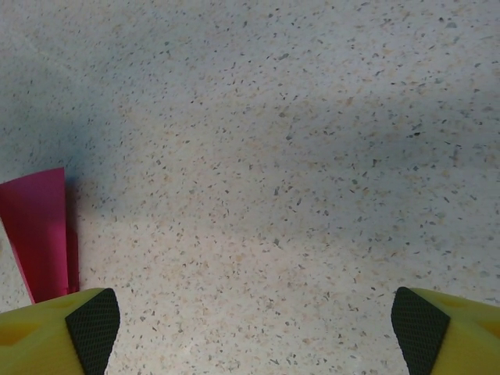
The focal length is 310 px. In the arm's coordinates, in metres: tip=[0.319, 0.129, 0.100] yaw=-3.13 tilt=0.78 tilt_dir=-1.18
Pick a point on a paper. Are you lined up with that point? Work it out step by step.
Paper: pixel (44, 244)
Where the gripper would land if lowered straight down: (311, 287)
Error right in the picture ~ -0.209 m
Error up in the picture ~ 0.031 m
Picture right, in the arm's axes = (cos(yaw), sin(yaw)) = (cos(-3.13), sin(-3.13)) = (-1.000, -0.012)
Picture up, in the arm's axes = (-sin(yaw), cos(yaw)) = (0.012, -1.000)
Move = error right * picture right + error up * picture up = -0.209 * (-1.000, -0.012) + 0.031 * (0.012, -1.000) = (0.209, -0.028) m
New position = tip + move = (0.319, 0.129) + (0.209, -0.028) = (0.528, 0.101) m
Length of the move = sqrt(0.209**2 + (-0.028)**2) = 0.211 m
Lined up (within 0.02 m)? 0.211 >= 0.02, so no
